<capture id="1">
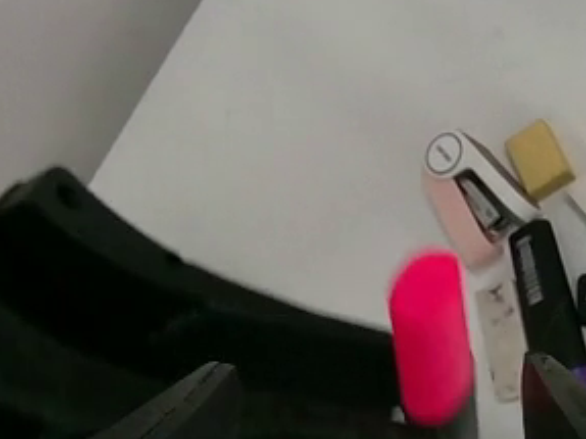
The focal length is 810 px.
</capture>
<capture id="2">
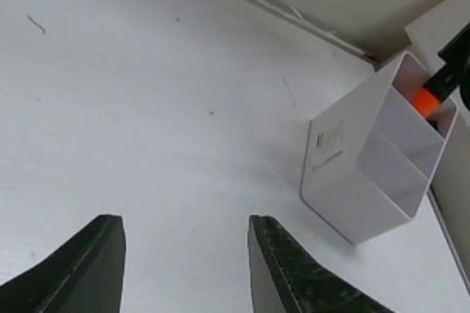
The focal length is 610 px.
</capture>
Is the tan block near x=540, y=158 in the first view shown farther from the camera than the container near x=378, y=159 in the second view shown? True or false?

false

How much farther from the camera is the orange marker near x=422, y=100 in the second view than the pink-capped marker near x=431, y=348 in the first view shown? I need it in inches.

18.3 inches

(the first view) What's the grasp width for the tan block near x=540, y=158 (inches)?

approx. 1.0 inches

